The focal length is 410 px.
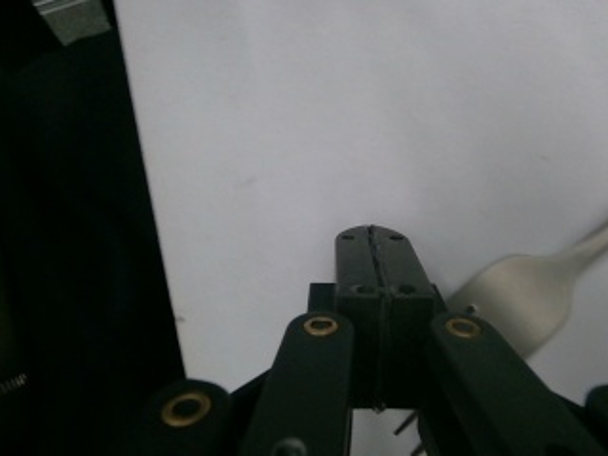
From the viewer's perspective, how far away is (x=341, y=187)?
12.4 centimetres

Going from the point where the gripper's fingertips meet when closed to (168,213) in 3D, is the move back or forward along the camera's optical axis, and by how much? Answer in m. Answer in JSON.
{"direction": "forward", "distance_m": 0.020}

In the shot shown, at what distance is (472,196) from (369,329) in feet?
0.208

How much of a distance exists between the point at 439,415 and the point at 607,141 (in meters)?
0.098

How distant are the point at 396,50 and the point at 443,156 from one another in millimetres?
41

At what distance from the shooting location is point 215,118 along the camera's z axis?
138 millimetres

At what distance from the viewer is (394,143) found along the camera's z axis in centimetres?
12.5

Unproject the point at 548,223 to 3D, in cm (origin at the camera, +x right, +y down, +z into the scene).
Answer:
(6.8, -0.1, 11.1)

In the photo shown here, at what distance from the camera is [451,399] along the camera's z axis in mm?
58

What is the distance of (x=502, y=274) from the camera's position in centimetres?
10.8

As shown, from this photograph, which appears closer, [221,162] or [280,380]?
[280,380]

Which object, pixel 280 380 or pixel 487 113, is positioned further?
pixel 487 113

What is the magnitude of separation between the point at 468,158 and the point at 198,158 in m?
0.084

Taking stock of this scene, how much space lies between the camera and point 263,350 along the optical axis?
115 millimetres

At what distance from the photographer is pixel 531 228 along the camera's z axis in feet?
0.365

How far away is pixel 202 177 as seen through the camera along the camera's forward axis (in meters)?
0.133

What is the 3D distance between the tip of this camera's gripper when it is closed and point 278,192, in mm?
33

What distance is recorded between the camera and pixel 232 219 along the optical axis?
0.419 ft

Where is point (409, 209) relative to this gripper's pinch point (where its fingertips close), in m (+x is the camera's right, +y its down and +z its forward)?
(0.016, -0.012, 0.007)

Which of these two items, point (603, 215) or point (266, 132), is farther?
point (266, 132)

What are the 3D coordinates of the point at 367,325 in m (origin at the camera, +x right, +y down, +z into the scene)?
(0.011, 0.017, 0.072)

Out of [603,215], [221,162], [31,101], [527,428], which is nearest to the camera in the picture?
[527,428]

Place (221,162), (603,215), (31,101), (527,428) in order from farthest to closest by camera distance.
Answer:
1. (31,101)
2. (221,162)
3. (603,215)
4. (527,428)

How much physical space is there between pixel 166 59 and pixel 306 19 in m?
0.052

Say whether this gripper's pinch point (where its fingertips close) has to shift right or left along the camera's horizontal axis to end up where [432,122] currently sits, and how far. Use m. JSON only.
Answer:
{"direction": "right", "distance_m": 0.025}

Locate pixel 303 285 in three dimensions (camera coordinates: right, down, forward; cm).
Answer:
(0.0, 1.7, 11.8)
